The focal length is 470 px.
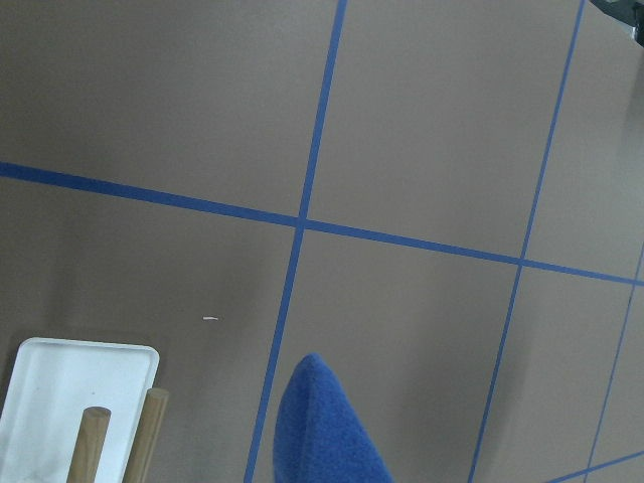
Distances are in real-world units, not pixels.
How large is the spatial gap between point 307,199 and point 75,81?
0.227m

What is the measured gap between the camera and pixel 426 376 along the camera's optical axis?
63.1 centimetres

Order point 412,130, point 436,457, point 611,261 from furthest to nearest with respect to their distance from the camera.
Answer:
point 611,261
point 436,457
point 412,130

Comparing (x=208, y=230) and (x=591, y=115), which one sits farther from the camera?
(x=591, y=115)

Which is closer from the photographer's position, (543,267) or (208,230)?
(208,230)

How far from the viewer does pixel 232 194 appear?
0.436 m

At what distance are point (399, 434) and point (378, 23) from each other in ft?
1.652

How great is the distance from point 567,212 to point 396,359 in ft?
1.304

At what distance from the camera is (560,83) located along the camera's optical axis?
0.693 m

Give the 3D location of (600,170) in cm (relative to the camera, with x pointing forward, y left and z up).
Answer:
(79.9, -47.5, 12.6)

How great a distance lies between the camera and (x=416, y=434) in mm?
640

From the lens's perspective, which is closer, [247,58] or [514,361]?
[247,58]

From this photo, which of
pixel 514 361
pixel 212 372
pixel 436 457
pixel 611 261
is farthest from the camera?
pixel 611 261

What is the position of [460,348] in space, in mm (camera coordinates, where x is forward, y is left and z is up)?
(663, -195, -148)

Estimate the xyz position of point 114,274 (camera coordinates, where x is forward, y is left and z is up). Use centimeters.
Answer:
(38.9, 17.3, -2.5)

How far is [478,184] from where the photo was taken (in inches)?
24.69

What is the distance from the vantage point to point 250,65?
425mm

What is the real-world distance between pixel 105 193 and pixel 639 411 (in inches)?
48.00

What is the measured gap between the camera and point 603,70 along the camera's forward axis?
75.4 cm

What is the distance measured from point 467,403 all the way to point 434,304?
18.6 centimetres

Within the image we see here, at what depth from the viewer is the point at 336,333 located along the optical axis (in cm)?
53.2

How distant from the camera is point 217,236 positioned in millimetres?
434

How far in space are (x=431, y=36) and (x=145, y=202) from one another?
0.371 metres
